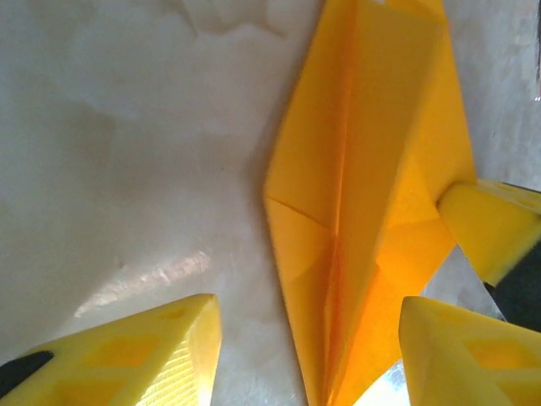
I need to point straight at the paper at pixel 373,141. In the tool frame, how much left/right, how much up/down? Move 0.9 inches to the right and 0.9 inches up.
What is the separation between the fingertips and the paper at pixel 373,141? Around 2.6 inches, I'd say.
